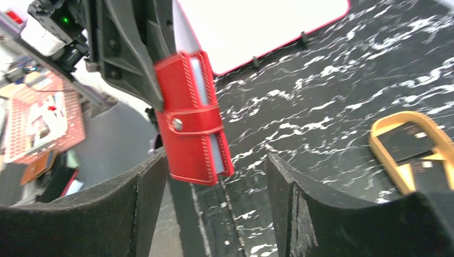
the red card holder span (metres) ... 0.102
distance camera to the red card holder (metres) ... 0.177
